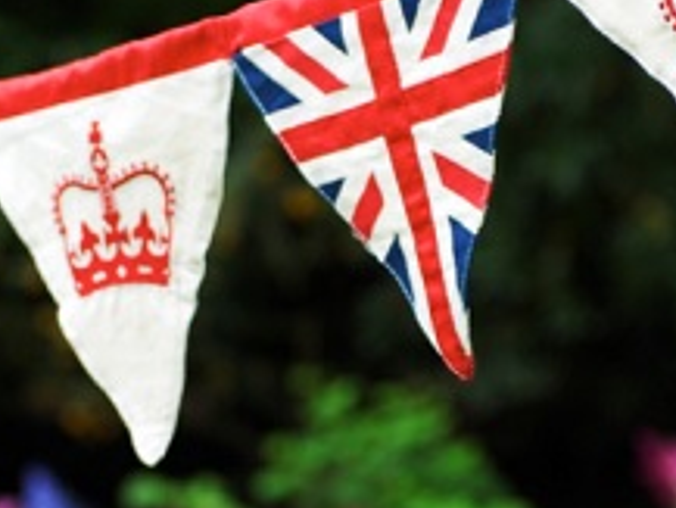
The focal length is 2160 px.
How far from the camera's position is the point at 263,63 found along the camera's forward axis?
1993 mm

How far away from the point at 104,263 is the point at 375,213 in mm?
310

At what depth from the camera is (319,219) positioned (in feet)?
18.8

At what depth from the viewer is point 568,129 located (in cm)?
539

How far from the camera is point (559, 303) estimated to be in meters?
5.48

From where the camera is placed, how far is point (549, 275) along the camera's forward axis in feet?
17.9

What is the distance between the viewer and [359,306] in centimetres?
585

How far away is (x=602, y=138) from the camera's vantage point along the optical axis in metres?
5.34

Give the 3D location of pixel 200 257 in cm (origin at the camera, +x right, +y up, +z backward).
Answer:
(-13, 0, -211)

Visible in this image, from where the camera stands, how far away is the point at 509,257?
5.46 meters

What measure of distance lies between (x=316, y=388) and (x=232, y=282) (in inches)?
16.9

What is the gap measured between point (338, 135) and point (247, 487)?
413 cm

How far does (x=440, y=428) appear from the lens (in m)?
4.96

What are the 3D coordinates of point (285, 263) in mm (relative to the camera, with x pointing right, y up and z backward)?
(-140, -24, -5689)

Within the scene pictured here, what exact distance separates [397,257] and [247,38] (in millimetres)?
245

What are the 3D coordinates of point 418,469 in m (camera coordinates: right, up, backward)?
(0.18, -0.48, -4.88)

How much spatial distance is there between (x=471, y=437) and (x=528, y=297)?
1.89ft

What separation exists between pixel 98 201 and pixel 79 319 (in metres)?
0.12
